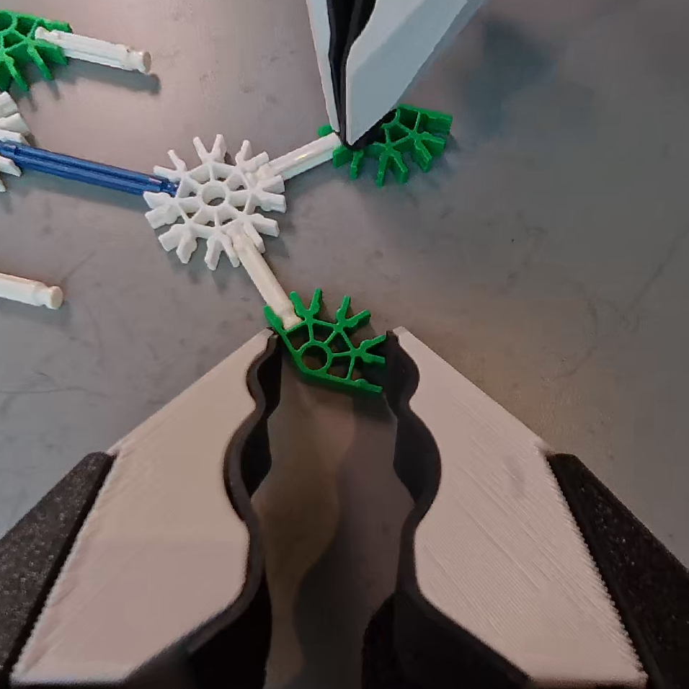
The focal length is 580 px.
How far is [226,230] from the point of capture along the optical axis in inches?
6.31

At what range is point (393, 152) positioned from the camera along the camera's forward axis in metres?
0.168

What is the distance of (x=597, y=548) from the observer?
0.253ft

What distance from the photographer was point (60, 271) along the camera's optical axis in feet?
0.530

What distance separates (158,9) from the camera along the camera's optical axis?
0.623ft

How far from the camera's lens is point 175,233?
0.527 ft

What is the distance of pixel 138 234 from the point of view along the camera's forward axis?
16.5cm

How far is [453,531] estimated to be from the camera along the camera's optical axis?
0.079 meters

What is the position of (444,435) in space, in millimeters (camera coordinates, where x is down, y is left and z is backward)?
(16, -17, -99)

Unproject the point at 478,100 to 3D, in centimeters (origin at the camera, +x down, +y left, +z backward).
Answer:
(-7.1, -4.0, -18.1)

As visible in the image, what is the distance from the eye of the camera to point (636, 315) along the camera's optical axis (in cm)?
16.0
